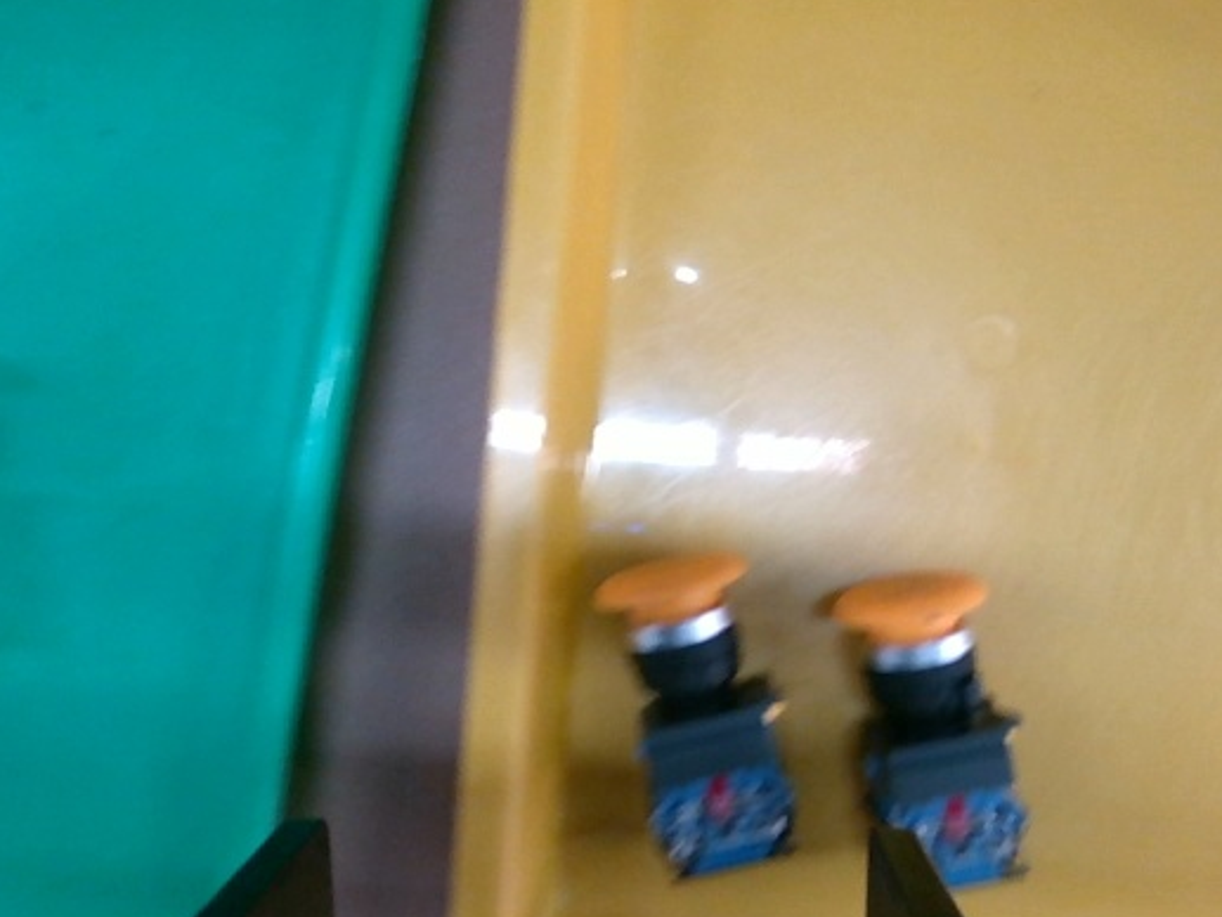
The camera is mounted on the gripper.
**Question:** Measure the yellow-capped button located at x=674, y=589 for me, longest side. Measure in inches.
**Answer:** The estimated length of the yellow-capped button located at x=674, y=589 is 1.5 inches.

